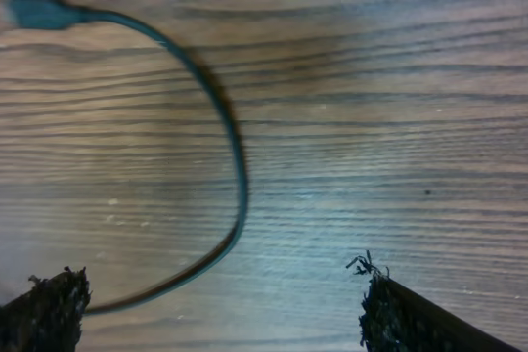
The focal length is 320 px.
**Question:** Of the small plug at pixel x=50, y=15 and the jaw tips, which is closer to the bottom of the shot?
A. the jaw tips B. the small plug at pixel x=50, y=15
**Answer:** A.

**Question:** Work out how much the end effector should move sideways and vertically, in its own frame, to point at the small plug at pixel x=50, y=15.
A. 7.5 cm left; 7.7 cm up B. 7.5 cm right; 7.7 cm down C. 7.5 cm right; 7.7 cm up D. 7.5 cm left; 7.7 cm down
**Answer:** A.

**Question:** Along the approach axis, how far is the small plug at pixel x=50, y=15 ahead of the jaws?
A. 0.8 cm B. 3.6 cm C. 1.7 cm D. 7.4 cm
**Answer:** D.

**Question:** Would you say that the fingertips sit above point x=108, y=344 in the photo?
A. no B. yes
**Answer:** B.

